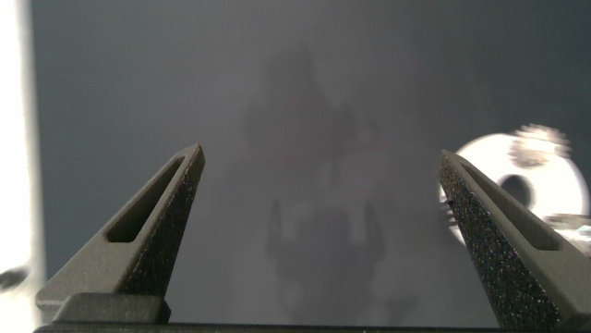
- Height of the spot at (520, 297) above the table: 0.275 m
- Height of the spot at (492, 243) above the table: 0.265 m
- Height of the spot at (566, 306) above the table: 0.287 m
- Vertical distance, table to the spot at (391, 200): 0.000 m
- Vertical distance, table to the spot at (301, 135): 0.000 m
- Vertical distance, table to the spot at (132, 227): 0.279 m
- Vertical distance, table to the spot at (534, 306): 0.280 m
